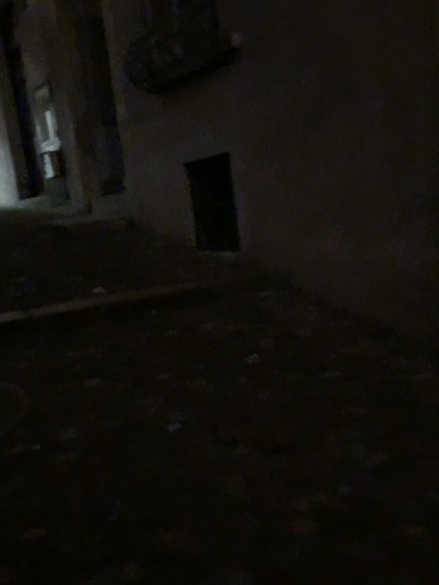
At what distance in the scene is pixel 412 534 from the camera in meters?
2.00

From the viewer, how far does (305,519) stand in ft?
6.71

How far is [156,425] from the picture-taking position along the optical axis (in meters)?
2.60

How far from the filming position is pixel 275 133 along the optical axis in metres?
4.08

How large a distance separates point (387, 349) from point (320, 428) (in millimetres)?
861

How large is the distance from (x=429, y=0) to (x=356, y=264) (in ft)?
4.53

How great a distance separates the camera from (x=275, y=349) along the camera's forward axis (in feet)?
11.0

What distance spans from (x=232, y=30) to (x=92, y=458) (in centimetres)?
316

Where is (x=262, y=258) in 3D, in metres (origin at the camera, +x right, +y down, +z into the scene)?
(0.31, -0.24, 4.51)

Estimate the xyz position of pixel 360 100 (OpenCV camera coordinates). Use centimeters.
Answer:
(74, -101, 332)

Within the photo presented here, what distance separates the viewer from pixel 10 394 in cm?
282

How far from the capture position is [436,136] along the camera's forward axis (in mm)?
2921

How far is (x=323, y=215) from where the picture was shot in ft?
12.4

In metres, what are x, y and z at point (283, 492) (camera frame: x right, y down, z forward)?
(0.22, 0.68, 2.19)

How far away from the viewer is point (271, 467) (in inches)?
91.7

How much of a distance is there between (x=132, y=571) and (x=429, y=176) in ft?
7.16
